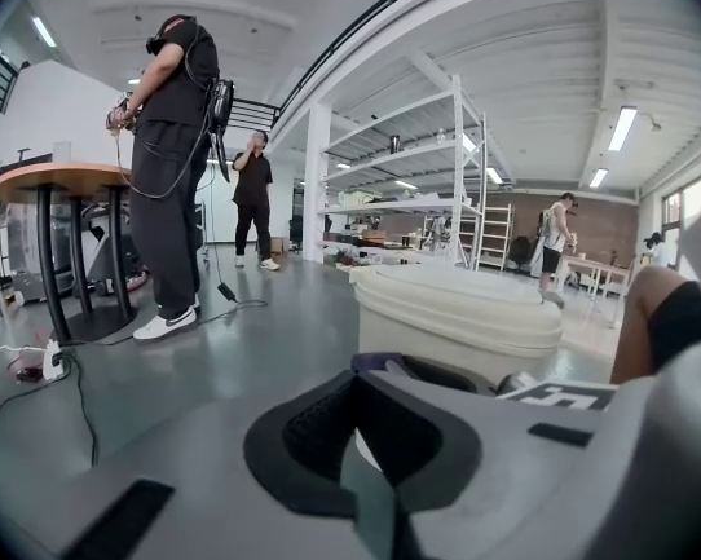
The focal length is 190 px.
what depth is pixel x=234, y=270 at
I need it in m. I'd say 2.00 m.
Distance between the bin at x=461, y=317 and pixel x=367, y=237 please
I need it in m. approx 2.20 m
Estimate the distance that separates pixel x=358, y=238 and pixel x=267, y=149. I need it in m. My estimate is 3.94 m.
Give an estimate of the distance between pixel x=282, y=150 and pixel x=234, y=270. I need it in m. roughly 3.72 m
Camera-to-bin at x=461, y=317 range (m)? Somewhere near 0.18 m.
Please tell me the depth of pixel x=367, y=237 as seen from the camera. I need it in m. Roughly 2.30 m from the viewpoint.
